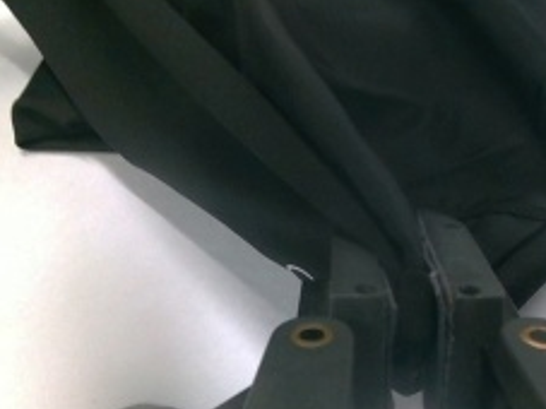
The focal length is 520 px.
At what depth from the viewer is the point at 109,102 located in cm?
17.8

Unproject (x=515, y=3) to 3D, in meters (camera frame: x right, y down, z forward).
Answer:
(0.081, -0.068, 0.167)

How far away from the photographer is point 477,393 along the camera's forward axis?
0.239ft

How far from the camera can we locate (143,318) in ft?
0.560

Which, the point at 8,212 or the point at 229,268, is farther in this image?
the point at 8,212

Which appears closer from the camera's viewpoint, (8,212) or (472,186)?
(472,186)

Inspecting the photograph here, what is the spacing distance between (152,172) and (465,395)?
5.07 inches

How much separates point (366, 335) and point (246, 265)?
9.8 cm

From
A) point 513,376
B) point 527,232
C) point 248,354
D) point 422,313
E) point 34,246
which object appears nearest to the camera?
point 513,376

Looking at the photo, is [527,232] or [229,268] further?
[229,268]

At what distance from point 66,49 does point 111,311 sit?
3.42 inches

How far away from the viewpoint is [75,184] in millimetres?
221

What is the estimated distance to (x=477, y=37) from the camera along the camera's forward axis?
16.6 centimetres

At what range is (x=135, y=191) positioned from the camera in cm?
20.9

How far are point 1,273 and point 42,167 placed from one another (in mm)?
52

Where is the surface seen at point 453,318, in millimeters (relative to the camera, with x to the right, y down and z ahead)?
(26, 16, 72)

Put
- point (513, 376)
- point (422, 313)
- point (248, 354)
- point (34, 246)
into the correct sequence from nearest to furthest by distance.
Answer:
point (513, 376) < point (422, 313) < point (248, 354) < point (34, 246)

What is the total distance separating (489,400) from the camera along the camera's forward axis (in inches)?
2.81

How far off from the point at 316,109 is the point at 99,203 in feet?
0.382

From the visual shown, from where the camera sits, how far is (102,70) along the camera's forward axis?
0.584 feet

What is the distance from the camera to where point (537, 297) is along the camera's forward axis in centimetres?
12.9

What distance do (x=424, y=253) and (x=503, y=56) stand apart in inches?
3.94

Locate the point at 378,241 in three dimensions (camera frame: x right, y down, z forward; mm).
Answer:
(21, 7, 101)
